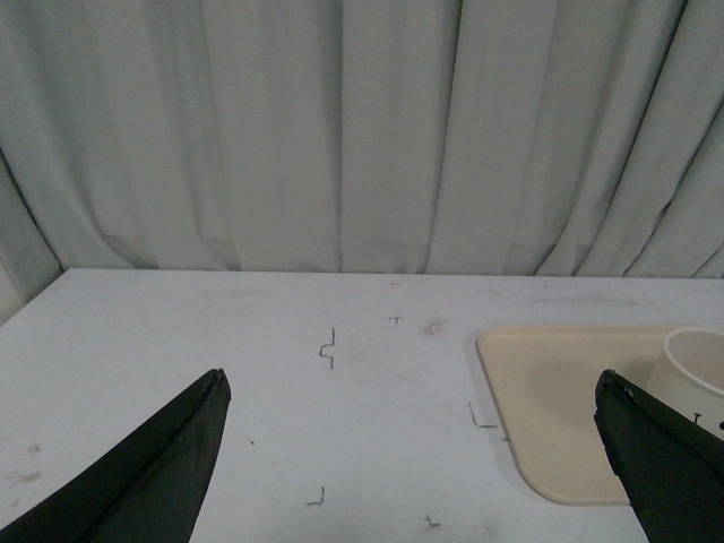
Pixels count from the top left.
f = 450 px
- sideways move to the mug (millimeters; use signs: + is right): 248
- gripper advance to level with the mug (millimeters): 189
